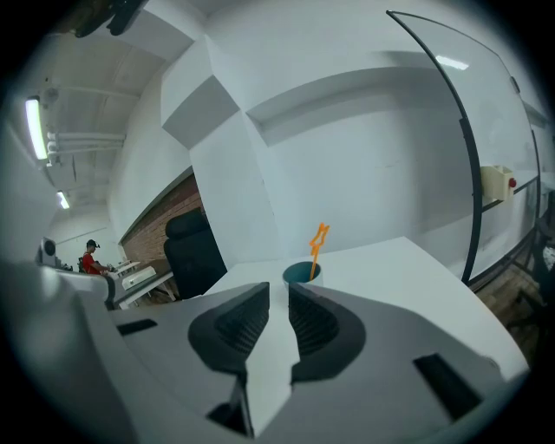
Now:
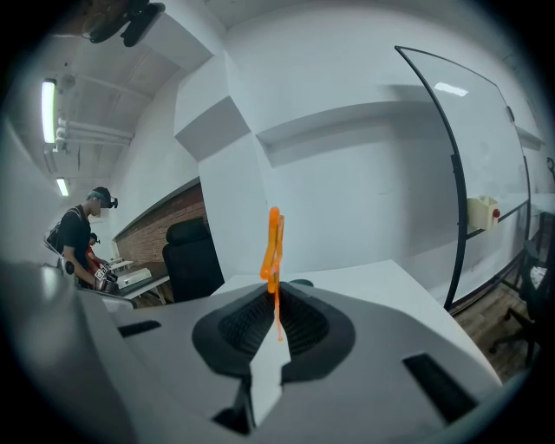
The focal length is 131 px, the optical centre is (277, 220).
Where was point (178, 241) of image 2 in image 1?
[178, 235]
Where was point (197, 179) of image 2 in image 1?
[190, 168]
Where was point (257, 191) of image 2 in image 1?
[252, 171]
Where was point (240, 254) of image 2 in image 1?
[241, 241]
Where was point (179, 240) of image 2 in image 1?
[179, 234]
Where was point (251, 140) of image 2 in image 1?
[241, 118]
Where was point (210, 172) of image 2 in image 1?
[201, 158]
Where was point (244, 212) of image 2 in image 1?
[240, 195]
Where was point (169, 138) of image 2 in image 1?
[158, 131]
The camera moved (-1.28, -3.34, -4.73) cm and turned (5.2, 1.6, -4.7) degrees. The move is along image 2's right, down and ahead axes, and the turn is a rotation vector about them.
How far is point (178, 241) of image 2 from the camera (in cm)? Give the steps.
In image 1: (178, 235)
Lens distortion: too large to triangulate
Depth ≈ 80.9 cm
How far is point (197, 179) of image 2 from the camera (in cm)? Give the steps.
In image 1: (190, 168)
Lens distortion: too large to triangulate
Depth ≈ 81.7 cm
